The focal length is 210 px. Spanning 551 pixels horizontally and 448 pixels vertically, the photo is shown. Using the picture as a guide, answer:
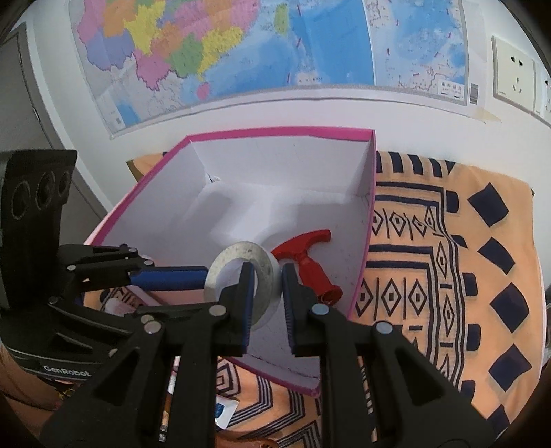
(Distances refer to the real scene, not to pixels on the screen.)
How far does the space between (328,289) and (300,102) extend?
0.243 m

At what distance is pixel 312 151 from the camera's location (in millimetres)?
252

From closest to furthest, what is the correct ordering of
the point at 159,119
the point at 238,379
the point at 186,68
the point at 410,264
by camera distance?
the point at 238,379 < the point at 410,264 < the point at 186,68 < the point at 159,119

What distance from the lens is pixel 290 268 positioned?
113mm

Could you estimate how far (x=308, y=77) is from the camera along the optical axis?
23.1 centimetres

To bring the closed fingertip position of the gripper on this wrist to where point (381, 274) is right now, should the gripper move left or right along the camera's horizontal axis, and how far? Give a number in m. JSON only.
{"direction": "right", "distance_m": 0.122}

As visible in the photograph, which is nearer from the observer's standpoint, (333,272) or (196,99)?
(333,272)

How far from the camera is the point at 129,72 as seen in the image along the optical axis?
315mm

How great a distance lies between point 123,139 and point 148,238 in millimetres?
458

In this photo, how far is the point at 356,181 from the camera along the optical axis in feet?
0.846

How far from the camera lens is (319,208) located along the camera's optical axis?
0.282 meters

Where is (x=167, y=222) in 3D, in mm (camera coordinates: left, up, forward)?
(162, -6, 316)

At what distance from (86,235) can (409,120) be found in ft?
5.273

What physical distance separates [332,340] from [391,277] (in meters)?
0.179

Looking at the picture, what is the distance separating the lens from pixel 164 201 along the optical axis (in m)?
0.304

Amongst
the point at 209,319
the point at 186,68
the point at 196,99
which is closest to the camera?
the point at 209,319

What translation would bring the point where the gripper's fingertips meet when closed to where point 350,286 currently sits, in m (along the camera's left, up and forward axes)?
(-0.084, -0.034, 0.072)

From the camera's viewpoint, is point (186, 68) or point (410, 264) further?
point (186, 68)

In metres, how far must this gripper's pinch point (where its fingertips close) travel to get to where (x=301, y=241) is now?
0.118

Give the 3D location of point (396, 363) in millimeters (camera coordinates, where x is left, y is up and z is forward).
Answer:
(-40, -45, 46)

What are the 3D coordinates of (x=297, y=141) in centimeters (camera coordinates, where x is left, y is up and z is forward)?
(-3.6, 9.5, 24.9)

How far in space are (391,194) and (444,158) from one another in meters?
0.112

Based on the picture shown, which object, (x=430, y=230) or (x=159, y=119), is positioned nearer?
(x=430, y=230)

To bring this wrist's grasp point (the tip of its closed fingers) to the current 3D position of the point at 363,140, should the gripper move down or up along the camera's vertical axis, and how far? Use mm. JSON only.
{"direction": "up", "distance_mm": 122}

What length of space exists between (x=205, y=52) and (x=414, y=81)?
0.302 metres

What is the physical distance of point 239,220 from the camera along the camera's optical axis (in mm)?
305

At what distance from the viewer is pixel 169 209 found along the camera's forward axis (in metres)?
0.317
